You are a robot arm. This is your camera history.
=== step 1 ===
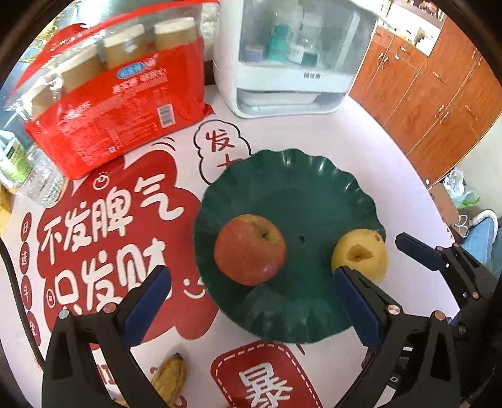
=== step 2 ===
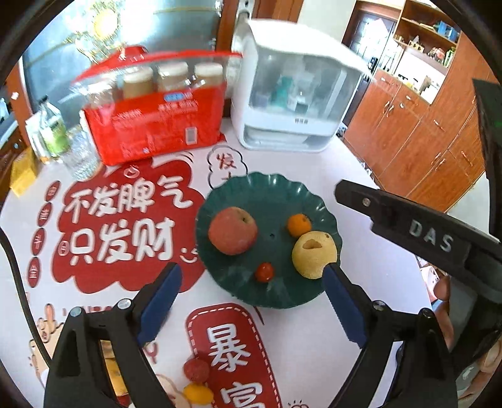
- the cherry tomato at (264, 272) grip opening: 29 mm
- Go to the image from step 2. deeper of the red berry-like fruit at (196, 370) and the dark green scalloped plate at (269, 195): the dark green scalloped plate
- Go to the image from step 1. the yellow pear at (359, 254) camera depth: 173 mm
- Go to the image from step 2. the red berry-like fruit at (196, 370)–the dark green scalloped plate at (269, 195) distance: 306 mm
